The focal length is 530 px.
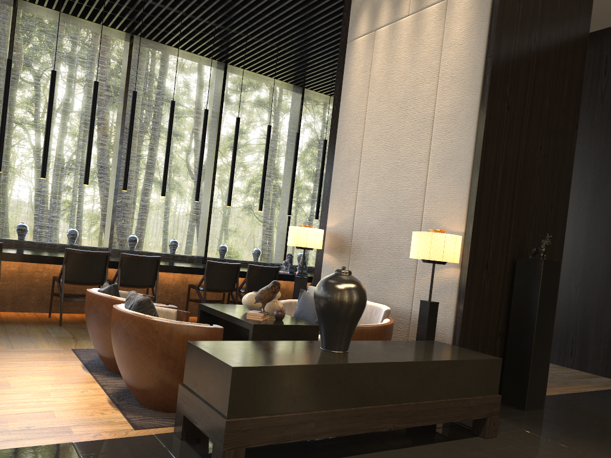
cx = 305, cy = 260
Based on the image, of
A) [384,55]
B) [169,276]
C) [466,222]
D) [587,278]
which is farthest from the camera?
[169,276]

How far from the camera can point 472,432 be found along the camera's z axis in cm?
347

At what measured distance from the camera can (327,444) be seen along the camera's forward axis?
2977 millimetres

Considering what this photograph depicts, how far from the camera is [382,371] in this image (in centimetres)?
289

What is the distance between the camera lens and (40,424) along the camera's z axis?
111 inches

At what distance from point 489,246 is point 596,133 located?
11.0 ft

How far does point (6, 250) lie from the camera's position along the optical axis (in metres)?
6.03

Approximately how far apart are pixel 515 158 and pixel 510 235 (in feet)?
2.06

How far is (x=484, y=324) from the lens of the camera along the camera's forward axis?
168 inches

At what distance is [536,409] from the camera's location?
168 inches

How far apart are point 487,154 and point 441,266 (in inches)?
37.9

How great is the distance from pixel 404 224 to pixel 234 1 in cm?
368

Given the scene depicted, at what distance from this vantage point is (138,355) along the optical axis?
3.13 metres

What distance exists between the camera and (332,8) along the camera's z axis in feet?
20.6

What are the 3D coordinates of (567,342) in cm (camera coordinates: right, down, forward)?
(324, 101, 652)

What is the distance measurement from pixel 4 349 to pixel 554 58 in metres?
5.21

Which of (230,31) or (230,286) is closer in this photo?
(230,286)

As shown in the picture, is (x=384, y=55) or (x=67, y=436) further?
(x=384, y=55)

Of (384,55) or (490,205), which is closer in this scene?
(490,205)

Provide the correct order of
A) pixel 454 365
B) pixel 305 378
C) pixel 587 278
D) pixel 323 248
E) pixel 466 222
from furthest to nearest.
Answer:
pixel 587 278
pixel 323 248
pixel 466 222
pixel 454 365
pixel 305 378

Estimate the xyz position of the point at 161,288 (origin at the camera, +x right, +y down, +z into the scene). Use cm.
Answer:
(-191, 38, 701)

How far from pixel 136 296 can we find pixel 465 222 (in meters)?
2.56

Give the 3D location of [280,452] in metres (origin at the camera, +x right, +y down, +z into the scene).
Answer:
(-0.13, 1.01, 2.78)
